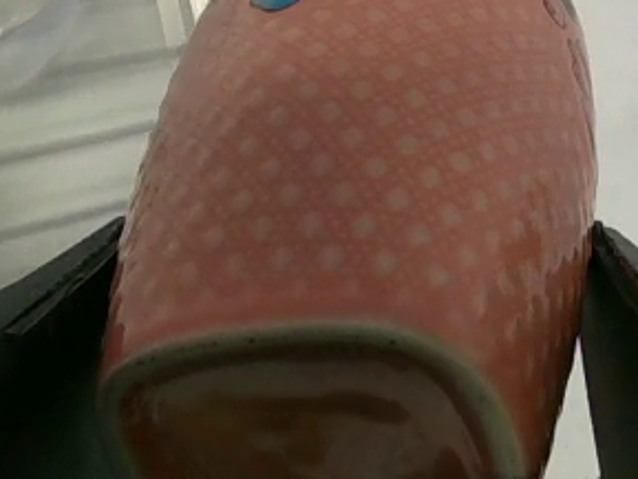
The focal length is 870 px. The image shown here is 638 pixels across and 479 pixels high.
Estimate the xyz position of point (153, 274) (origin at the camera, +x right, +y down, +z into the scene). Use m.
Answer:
(-0.019, 0.004, 0.104)

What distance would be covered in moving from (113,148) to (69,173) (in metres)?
0.02

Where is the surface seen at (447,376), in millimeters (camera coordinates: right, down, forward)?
(14, 15, 95)

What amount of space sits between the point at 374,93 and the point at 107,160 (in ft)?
1.00

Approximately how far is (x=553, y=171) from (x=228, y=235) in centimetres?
4.7

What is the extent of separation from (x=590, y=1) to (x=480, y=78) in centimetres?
42.1

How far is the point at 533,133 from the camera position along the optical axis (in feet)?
0.39

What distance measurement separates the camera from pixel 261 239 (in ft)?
0.33

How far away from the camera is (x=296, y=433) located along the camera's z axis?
4.12 inches

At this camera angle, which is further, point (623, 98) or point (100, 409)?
point (623, 98)

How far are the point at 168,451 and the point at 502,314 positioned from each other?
1.71 inches

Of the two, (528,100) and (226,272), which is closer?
(226,272)

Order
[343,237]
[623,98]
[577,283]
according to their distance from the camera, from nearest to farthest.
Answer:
1. [343,237]
2. [577,283]
3. [623,98]

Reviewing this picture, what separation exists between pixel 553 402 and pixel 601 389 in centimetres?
2.5

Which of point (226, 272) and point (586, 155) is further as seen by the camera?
point (586, 155)

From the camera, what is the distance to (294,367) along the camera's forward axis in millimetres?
97

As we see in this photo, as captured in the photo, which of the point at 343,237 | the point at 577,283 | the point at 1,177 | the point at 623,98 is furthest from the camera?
the point at 623,98

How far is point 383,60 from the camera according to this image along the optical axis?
116mm

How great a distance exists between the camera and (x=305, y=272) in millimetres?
96

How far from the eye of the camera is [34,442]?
103 mm

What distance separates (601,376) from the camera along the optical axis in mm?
130

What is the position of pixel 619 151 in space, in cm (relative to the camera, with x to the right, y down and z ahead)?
(18.4, -5.4, 51.3)

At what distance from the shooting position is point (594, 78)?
502mm
